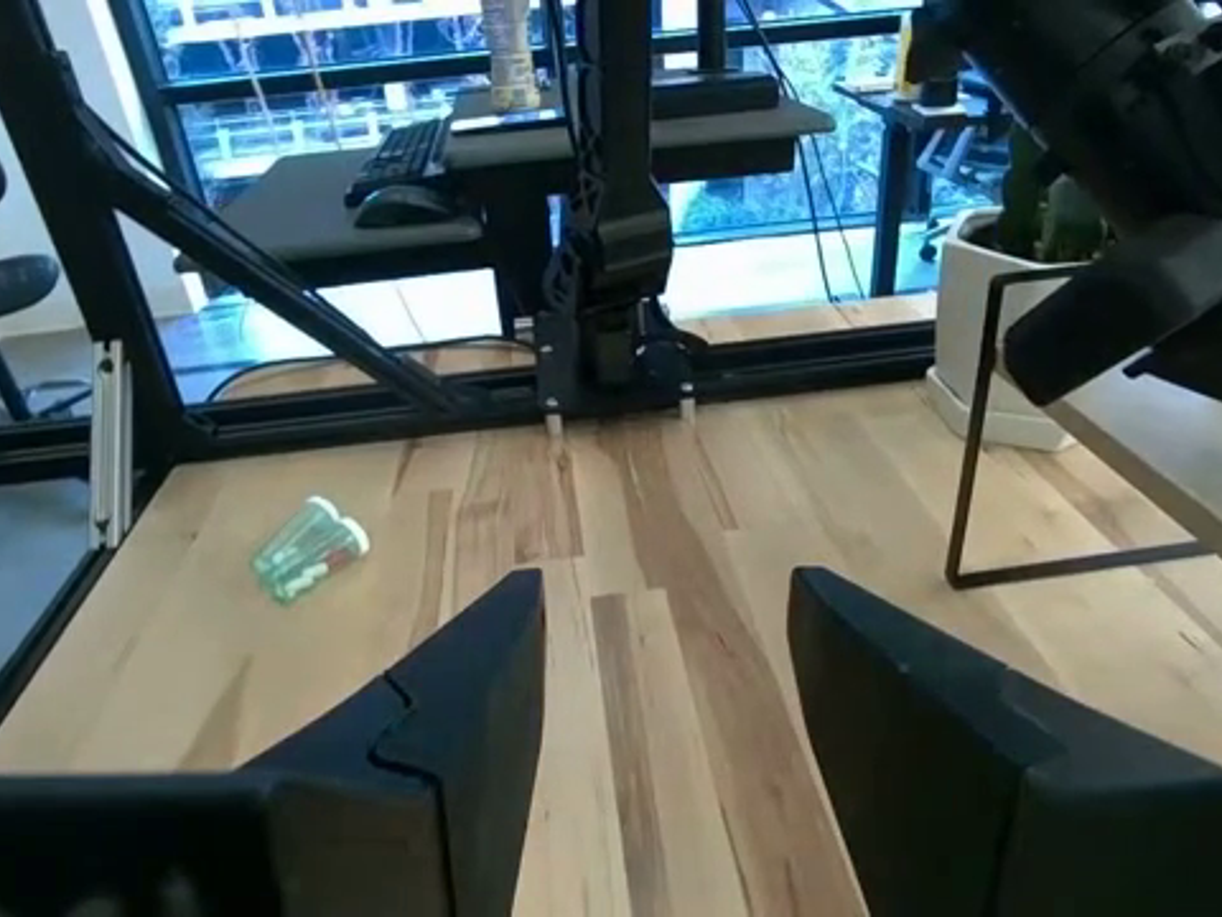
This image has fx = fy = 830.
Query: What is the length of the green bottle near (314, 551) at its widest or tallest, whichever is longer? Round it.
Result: 0.07 meters
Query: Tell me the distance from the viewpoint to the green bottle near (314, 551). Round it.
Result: 0.52 meters
